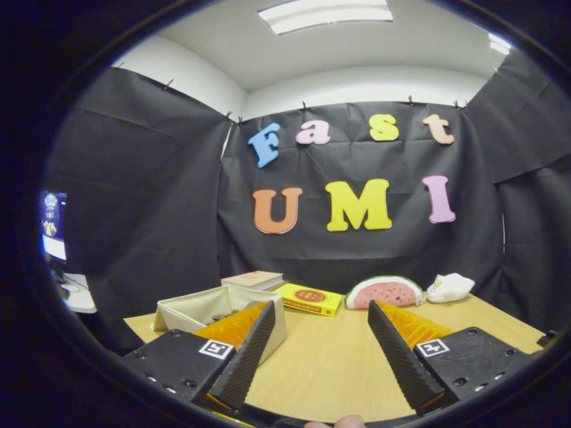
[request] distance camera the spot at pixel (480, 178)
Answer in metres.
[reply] 0.655 m
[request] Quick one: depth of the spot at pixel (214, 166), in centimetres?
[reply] 136.1 cm
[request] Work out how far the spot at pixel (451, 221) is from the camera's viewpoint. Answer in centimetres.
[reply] 74.8 cm
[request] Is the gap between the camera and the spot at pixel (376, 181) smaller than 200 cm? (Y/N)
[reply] Y
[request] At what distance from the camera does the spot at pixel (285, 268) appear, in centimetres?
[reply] 108.9 cm
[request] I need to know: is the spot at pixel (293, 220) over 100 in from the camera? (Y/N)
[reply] N
